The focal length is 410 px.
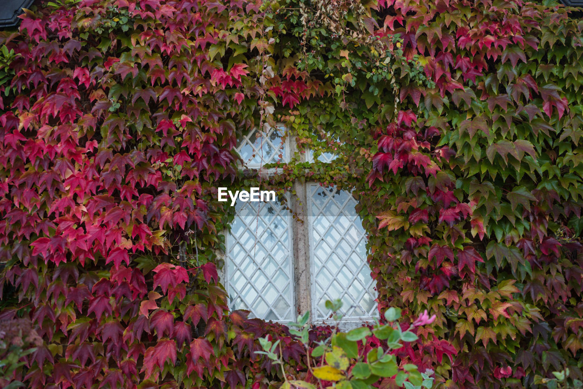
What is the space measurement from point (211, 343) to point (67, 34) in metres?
2.31

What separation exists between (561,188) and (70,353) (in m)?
3.45

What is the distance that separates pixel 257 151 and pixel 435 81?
4.51 ft

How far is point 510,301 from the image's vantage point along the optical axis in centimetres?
263

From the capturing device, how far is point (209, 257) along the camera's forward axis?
2844mm

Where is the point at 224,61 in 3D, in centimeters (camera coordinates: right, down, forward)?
(-50, -100, 305)

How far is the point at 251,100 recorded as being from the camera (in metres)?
2.92

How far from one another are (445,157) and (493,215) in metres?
0.50

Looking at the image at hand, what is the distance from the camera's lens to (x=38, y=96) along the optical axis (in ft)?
9.43

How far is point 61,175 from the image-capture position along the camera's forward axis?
9.15ft

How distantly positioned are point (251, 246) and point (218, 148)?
2.49 feet

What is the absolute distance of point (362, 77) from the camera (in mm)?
2949

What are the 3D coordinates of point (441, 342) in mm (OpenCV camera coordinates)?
(971, 960, 2633)

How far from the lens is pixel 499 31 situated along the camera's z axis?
2.80 metres

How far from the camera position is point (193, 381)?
8.46 feet

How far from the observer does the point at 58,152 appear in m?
2.78

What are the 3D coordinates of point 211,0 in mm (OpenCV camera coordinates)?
(-564, -1361, 2848)

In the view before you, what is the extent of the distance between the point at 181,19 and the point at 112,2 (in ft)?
1.66
